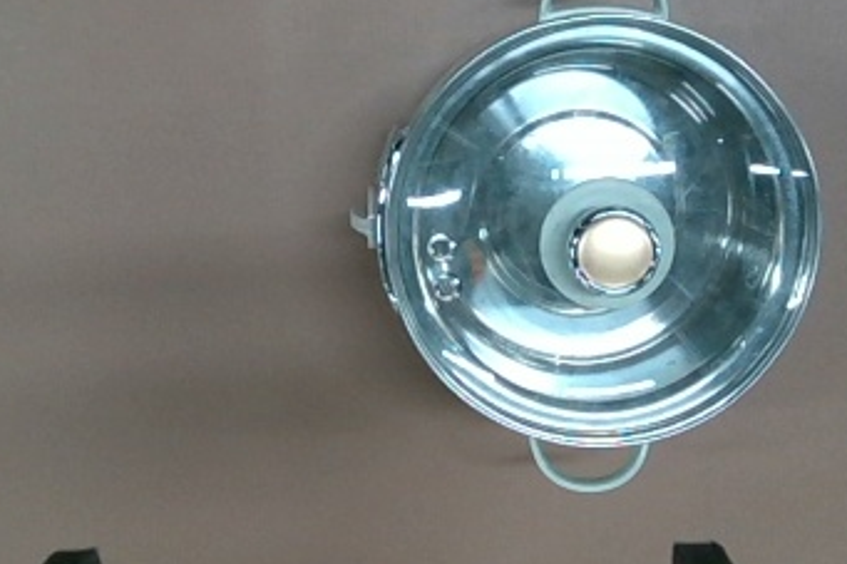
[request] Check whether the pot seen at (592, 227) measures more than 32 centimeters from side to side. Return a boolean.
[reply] False
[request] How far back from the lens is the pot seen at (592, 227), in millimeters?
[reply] 492
